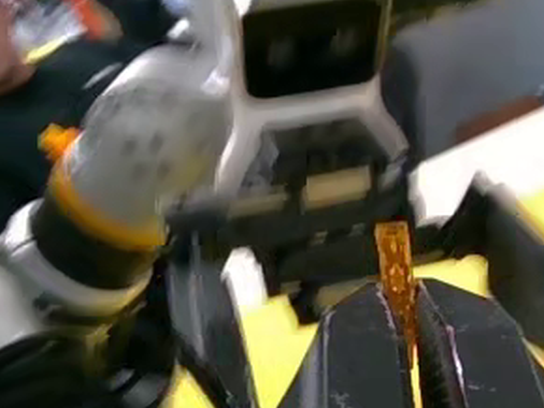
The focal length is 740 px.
the spot at pixel (154, 72) further than 20 inches from cam
no
depth from camera for the amber fuse at pixel (395, 264)
Use a full sentence.
Measured from the camera, the amber fuse at pixel (395, 264) is 4.0 inches away.
How much distance separates the camera from the spot at pixel (28, 313)? Use a full sentence.
Along the camera's viewing axis, the spot at pixel (28, 313) is 14.1 inches out.
Estimate depth: the spot at pixel (53, 51). Use a full sentence.
The estimated depth of the spot at pixel (53, 51) from the camera is 42.3 inches.
Tell me how far it is between the amber fuse at pixel (395, 264) and the spot at pixel (73, 234). Use a full sentence.
Between the amber fuse at pixel (395, 264) and the spot at pixel (73, 234), the distance is 10.3 inches.
Estimate how far from the lens the spot at pixel (182, 109) is. Use a full sentence.
The spot at pixel (182, 109) lies at roughly 11.9 inches from the camera.
Could you work out the distance between the spot at pixel (28, 313) and the spot at pixel (28, 345)? Use a full sentence.
Taking depth into account, the spot at pixel (28, 313) and the spot at pixel (28, 345) are 0.6 inches apart.
